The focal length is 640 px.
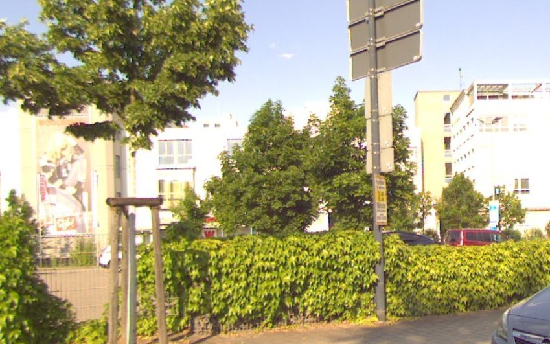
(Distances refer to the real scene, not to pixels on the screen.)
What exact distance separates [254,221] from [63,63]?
1914 cm

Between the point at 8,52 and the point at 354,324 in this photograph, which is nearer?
the point at 8,52

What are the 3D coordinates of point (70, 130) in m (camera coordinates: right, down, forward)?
(-1.96, -0.37, 6.92)

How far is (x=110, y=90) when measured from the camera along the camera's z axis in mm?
7274

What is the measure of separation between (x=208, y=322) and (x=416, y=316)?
305 centimetres

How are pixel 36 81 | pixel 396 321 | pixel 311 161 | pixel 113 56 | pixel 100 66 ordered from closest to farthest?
1. pixel 36 81
2. pixel 113 56
3. pixel 100 66
4. pixel 396 321
5. pixel 311 161

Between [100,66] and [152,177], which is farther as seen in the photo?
[152,177]

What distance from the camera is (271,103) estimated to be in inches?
1065

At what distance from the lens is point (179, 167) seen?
216ft

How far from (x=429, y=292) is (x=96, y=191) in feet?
189

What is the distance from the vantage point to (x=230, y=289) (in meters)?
8.10

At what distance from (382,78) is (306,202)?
1664 cm

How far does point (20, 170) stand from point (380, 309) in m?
61.2

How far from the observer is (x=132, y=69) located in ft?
23.3

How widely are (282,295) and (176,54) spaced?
348 centimetres

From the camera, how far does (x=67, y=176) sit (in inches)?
2541

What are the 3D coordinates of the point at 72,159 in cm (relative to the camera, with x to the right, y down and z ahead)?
(-1822, -100, 6461)

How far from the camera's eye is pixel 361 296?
9.08 metres

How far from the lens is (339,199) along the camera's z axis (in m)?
18.3

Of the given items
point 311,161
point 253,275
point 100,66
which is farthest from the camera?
point 311,161

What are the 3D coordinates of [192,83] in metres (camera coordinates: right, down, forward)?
(-0.75, -0.80, 6.49)

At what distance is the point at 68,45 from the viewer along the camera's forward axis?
24.5 ft

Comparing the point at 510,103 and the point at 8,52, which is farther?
the point at 510,103
